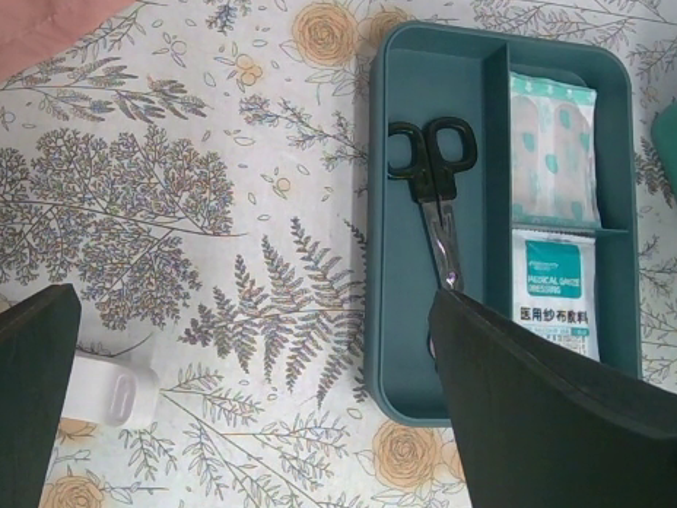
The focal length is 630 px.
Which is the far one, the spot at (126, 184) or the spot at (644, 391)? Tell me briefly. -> The spot at (126, 184) is further away.
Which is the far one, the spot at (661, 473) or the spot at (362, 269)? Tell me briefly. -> The spot at (362, 269) is further away.
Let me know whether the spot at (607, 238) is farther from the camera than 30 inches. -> No
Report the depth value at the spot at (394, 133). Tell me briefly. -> 14.3 inches from the camera.
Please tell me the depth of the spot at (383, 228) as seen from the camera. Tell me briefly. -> Its depth is about 13.4 inches.
